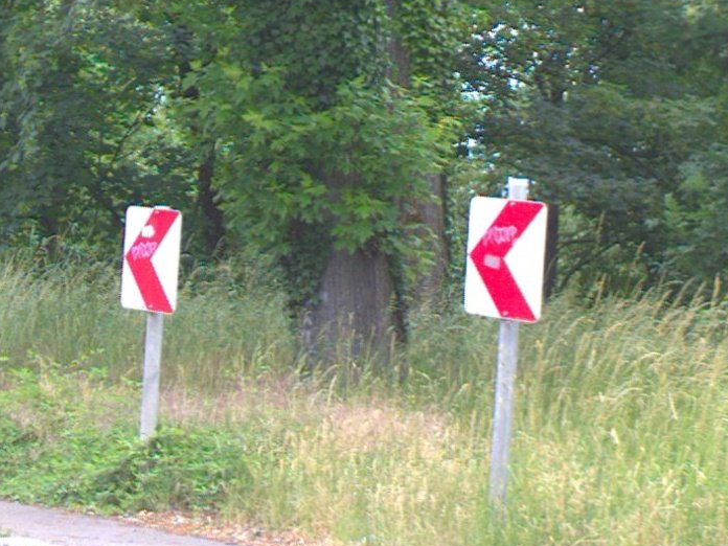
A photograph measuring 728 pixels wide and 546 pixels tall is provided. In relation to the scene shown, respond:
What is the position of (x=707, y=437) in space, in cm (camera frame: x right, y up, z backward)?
(137, -65, -1449)

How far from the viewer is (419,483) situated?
16.0 m

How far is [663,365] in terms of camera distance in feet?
49.6

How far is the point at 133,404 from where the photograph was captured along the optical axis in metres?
18.8

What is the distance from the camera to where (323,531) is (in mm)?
16192

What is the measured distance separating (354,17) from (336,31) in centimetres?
14

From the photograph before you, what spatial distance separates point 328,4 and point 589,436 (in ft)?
23.5

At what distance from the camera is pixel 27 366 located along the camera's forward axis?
22.7 m

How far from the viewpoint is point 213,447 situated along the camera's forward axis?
17450mm

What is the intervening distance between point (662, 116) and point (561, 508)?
2399 cm

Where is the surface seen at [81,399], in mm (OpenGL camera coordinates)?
(-1513, -670, -19157)

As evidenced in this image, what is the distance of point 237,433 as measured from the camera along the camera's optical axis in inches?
695

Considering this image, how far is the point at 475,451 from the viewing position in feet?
53.3

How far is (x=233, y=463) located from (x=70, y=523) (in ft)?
3.10

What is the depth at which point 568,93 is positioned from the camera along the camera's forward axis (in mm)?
39245

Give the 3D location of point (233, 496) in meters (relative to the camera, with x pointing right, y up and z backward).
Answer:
(-0.62, -1.05, -17.02)

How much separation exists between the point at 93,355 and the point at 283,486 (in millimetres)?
5367

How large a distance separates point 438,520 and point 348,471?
1.00 meters
